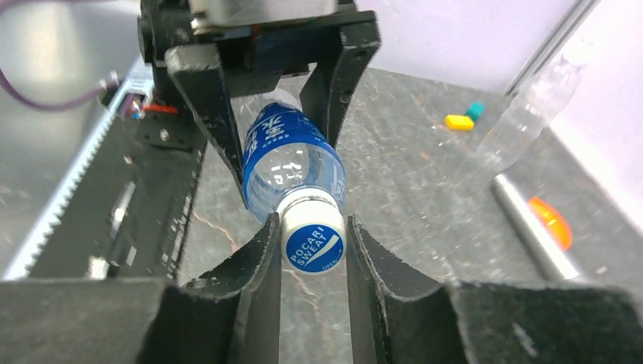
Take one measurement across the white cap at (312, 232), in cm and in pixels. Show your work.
Physical span ≈ 3.9 cm
Opposite edges: (307, 187), (317, 273)
Span in the image = sqrt((317 - 307)^2 + (273 - 187)^2) = 87 px
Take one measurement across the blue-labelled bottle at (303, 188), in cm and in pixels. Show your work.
Physical span ≈ 5.5 cm
Opposite edges: (243, 188), (343, 188)
Span in the image = 343 - 243 = 100 px
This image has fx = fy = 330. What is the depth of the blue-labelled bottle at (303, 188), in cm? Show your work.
Distance = focal length * physical span / span in the image = 330 * 5.5 / 100 = 18.1 cm
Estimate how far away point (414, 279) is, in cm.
7.6
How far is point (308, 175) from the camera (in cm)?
16.9
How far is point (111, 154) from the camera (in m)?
0.376
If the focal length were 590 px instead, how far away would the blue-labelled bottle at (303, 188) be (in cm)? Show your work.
Distance = focal length * physical span / span in the image = 590 * 5.5 / 100 = 32.5 cm
